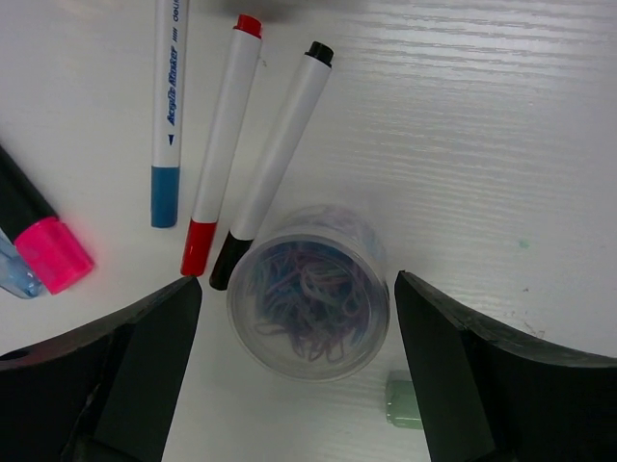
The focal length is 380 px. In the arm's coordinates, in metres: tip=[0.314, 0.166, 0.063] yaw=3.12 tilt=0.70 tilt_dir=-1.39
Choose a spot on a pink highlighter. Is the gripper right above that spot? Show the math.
Pink highlighter: pixel (43, 241)
Where the gripper would land: (296, 283)
Offset right in the image ~ -0.135 m
Offset up in the image ~ 0.009 m
Image right, in the arm's axes = (cos(yaw), sin(yaw)) = (cos(3.12), sin(3.12)) = (-1.000, 0.022)
Image up, in the arm's axes = (-sin(yaw), cos(yaw)) = (-0.022, -1.000)
Move = offset right * image right + offset up * image up = -0.135 * (-1.000, 0.022) + 0.009 * (-0.022, -1.000) = (0.135, -0.012) m
Goal = tip + move = (0.314, 0.166) + (0.135, -0.012) = (0.449, 0.154) m
Length of the move = sqrt(0.135**2 + (-0.012)**2) = 0.136 m
Lined up (within 0.02 m)? 0.136 >= 0.02, so no
